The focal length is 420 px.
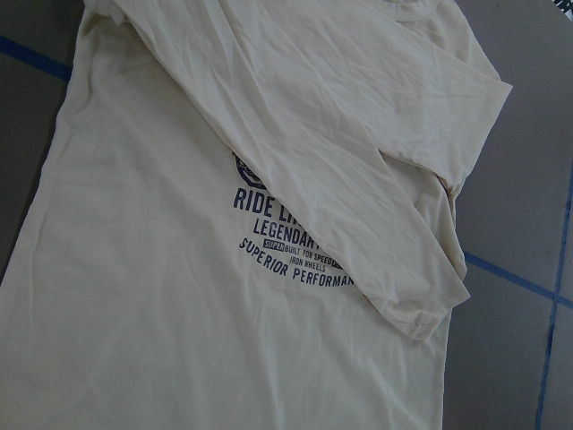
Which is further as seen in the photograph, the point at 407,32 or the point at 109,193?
the point at 407,32

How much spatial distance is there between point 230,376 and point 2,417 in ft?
0.48

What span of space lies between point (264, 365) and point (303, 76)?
250mm

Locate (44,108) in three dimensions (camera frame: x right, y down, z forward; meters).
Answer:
(-0.159, -0.071, 0.272)

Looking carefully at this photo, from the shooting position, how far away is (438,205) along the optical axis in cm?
43.1

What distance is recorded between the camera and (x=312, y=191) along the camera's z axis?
365 mm

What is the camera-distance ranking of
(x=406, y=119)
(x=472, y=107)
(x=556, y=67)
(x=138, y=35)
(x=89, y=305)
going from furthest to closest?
(x=556, y=67)
(x=472, y=107)
(x=406, y=119)
(x=138, y=35)
(x=89, y=305)

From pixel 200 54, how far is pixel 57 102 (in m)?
0.11

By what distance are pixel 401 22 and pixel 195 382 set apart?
39.9 cm

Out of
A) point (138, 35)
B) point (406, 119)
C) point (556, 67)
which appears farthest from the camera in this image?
point (556, 67)

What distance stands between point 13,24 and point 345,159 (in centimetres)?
27.1

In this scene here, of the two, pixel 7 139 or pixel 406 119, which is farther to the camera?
pixel 406 119

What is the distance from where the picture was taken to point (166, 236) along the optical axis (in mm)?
305

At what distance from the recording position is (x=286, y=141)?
0.36 meters

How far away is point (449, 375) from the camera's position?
1.456 ft

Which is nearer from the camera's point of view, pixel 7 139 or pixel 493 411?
pixel 7 139

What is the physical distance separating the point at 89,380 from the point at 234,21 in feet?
0.95

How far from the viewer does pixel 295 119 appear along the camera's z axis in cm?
36.5

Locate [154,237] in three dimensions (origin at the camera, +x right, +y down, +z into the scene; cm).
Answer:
(-9.6, 1.5, 30.1)

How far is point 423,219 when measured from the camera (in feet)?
1.40

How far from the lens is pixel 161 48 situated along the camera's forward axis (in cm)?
30.7

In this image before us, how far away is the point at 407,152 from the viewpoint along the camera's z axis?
41.9cm

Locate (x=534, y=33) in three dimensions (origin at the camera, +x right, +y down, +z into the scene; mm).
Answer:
(333, -248, 558)
